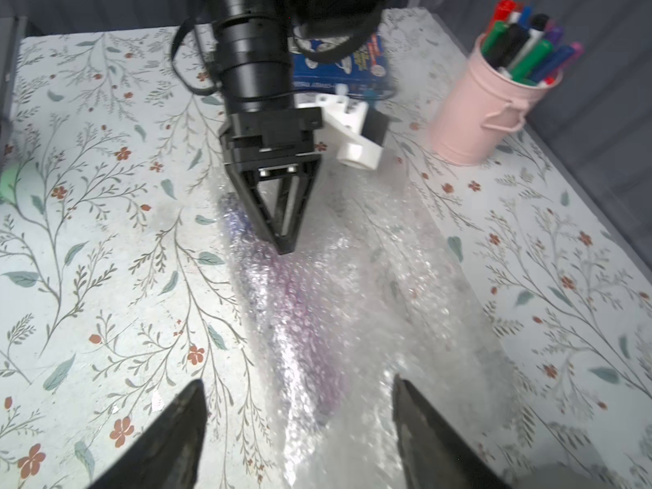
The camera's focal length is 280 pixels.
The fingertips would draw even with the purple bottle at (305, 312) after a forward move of 15.6 centimetres.
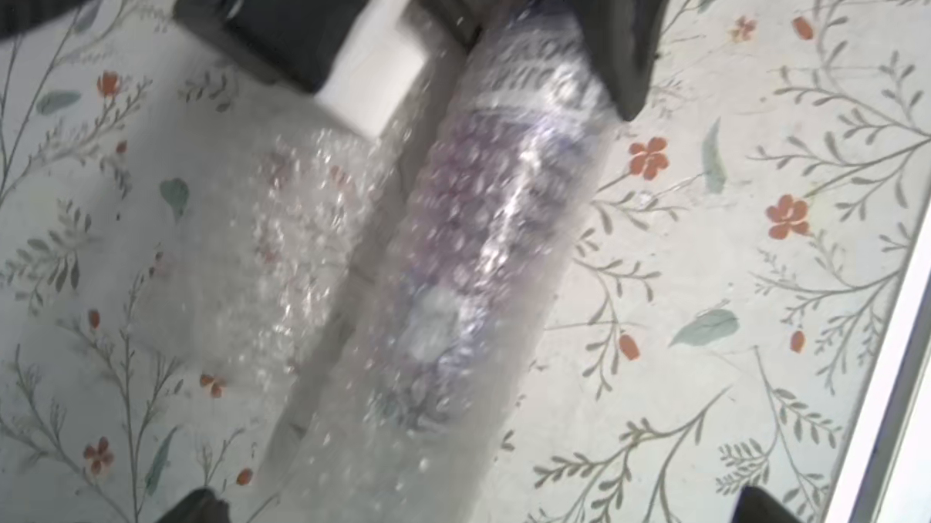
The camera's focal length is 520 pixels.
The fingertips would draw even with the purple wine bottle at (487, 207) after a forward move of 9.0 centimetres.
